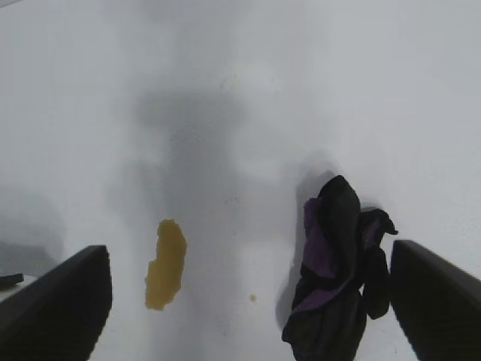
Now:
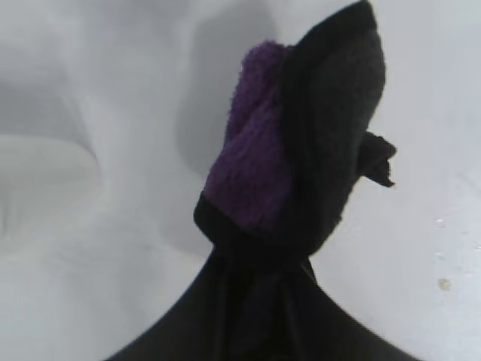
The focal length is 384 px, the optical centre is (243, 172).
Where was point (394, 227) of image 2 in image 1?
[220, 271]
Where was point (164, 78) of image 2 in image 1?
[89, 222]
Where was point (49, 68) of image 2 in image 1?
[33, 235]
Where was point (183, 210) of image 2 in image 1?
[114, 297]
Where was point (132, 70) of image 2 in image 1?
[73, 223]
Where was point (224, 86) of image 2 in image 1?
[119, 217]
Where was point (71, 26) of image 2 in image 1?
[41, 209]
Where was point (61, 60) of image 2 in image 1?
[38, 229]
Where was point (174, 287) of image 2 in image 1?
[118, 348]
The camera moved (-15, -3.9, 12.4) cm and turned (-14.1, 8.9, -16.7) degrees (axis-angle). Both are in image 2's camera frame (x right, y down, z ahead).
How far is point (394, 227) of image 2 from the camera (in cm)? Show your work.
Match in image 1: (220, 271)
Lens distortion: small
Without the rotation = (220, 271) rotated by (14.1, -8.9, 16.7) degrees = (147, 157)
Shift in x = 147 − 394 = -247 px
Pixels from centre = 147 − 243 = -96 px
Depth = (focal length × move right − pixels from centre × move ahead) / shift = (384 × (-15) − (-96) × 12.4) / (-247) = (-5760 − (-1190.4)) / (-247) = -4569.6 / (-247) = 18.5 cm
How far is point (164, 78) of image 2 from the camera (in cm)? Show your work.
Match in image 1: (89, 222)
Lens distortion: small
Without the rotation = (89, 222) rotated by (14.1, -8.9, 16.7) degrees = (18, 68)
Shift in x = 18 − 164 = -146 px
Pixels from centre = 18 − 243 = -225 px
Depth = (focal length × move right − pixels from centre × move ahead) / shift = (384 × (-15) − (-225) × 12.4) / (-146) = (-5760 − (-2790)) / (-146) = -2970 / (-146) = 20.3 cm
